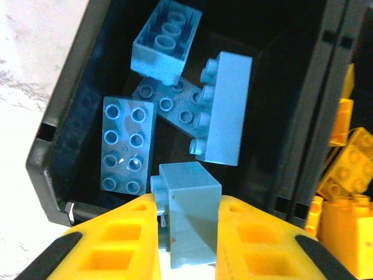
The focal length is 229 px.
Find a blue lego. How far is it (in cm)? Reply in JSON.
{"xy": [189, 213], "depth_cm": 8.1}
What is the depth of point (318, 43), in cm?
11.5
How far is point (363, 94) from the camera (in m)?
0.200
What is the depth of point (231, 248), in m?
0.057
